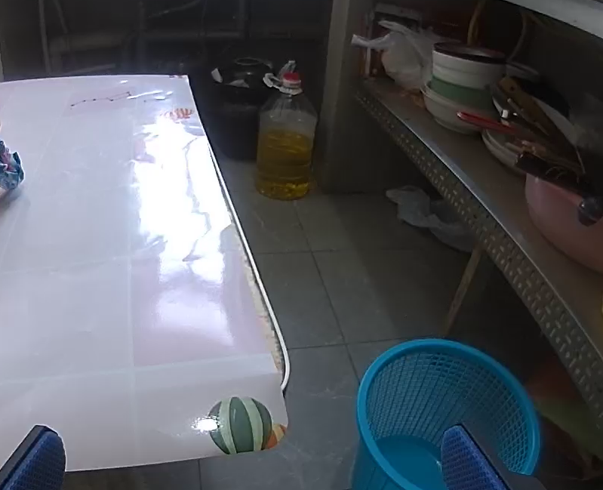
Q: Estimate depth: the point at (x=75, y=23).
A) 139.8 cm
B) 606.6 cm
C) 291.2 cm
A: A) 139.8 cm
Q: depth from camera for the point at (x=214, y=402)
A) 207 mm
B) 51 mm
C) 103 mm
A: A) 207 mm
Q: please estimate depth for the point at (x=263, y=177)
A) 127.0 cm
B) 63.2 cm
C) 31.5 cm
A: A) 127.0 cm
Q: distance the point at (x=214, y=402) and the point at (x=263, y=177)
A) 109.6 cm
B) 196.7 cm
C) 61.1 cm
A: A) 109.6 cm
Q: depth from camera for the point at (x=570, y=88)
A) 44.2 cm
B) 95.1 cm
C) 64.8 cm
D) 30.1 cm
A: B) 95.1 cm
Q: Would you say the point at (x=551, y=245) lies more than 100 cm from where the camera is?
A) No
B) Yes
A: A) No
